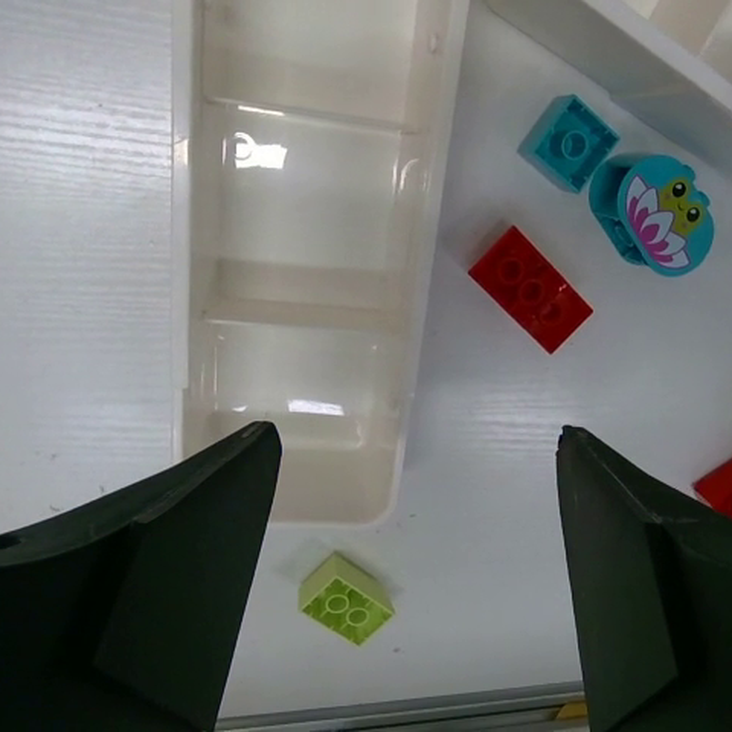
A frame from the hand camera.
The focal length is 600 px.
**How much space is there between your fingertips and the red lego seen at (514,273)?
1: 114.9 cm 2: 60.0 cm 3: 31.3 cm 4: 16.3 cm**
4

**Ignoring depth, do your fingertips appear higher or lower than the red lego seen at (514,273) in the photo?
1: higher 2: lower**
2

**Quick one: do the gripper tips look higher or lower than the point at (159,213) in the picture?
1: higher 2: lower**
2

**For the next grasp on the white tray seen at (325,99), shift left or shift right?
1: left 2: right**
1

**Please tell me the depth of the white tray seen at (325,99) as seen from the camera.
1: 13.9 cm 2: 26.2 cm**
2

